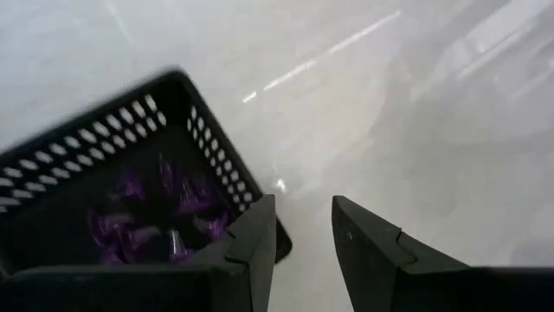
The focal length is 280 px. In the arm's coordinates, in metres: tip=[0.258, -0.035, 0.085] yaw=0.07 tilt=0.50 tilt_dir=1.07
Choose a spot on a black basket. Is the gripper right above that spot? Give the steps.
Black basket: at (62, 169)
Where the gripper would land: (256, 194)
Error right in the image: about -0.114 m
Error up in the image: about 0.017 m
Image right, in the arm's axes = (cos(yaw), sin(yaw)) = (cos(0.07), sin(0.07)) = (0.998, 0.070)
Image up, in the arm's axes = (-sin(yaw), cos(yaw)) = (-0.070, 0.998)
Move = error right * image right + error up * image up = -0.114 * (0.998, 0.070) + 0.017 * (-0.070, 0.998) = (-0.115, 0.009) m
New position = tip + move = (0.258, -0.035) + (-0.115, 0.009) = (0.143, -0.026) m
Length of the move = sqrt((-0.115)^2 + 0.009^2) = 0.115 m
Lined up (within 0.02 m)? 0.115 >= 0.02, so no
